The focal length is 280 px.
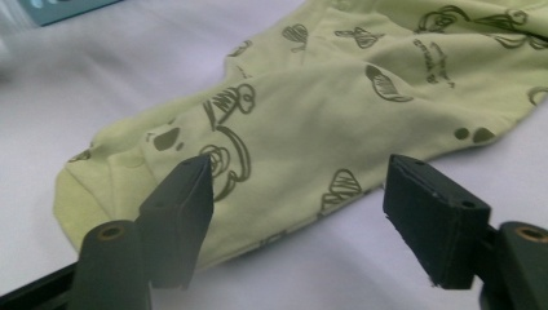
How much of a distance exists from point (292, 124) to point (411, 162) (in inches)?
2.59

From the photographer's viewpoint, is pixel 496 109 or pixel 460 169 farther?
pixel 496 109

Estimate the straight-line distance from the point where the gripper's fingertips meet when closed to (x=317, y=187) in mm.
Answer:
38

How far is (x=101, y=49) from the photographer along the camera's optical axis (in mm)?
269

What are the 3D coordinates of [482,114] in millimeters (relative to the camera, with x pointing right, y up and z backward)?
(127, 24, -170)

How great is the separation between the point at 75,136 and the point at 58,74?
9.3 centimetres

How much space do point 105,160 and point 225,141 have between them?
3.16 inches

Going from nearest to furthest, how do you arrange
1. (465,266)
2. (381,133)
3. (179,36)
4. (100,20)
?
(465,266)
(381,133)
(179,36)
(100,20)

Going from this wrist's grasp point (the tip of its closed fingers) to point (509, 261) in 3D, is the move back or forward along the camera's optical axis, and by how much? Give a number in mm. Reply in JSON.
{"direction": "back", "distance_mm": 56}

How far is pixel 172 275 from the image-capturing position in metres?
0.066

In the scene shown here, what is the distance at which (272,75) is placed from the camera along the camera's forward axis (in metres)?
0.147

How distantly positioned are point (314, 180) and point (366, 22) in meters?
0.180

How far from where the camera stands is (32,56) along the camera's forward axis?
10.75 inches

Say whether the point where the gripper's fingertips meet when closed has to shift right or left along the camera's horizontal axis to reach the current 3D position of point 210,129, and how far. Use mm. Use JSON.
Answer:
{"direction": "left", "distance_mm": 39}

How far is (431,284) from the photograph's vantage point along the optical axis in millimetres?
116

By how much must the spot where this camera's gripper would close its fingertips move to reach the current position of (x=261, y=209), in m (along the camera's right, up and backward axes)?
(-0.014, -0.020, -0.022)

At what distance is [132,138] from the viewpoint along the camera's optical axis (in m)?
0.172

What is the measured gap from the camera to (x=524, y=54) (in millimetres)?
199

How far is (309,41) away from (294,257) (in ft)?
0.600

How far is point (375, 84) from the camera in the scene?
156 mm

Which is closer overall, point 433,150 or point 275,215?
point 275,215

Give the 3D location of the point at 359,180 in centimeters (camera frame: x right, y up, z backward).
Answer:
(4.7, -1.4, -15.1)

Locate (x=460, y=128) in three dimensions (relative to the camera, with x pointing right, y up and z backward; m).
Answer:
(0.106, 0.014, -0.159)

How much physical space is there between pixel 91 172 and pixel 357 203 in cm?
14.8

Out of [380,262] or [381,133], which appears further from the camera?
[381,133]

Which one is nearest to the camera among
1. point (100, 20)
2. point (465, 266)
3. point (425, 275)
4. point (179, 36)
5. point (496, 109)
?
point (465, 266)

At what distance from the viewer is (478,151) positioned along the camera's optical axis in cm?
16.0
